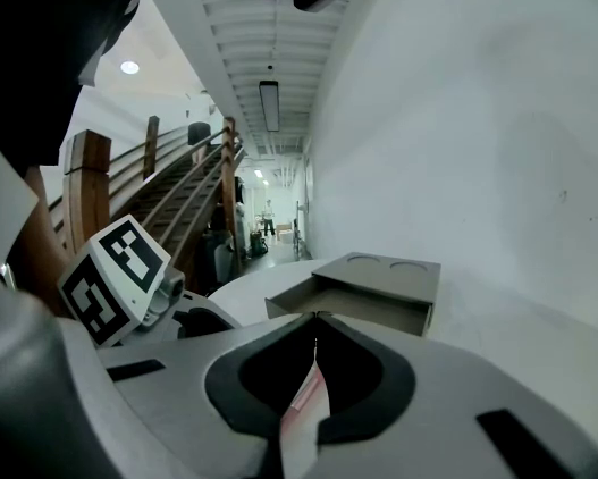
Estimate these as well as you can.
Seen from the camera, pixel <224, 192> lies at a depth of 2.54 meters.
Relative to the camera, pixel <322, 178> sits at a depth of 2.06 meters.
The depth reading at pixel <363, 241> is 1.01 meters.
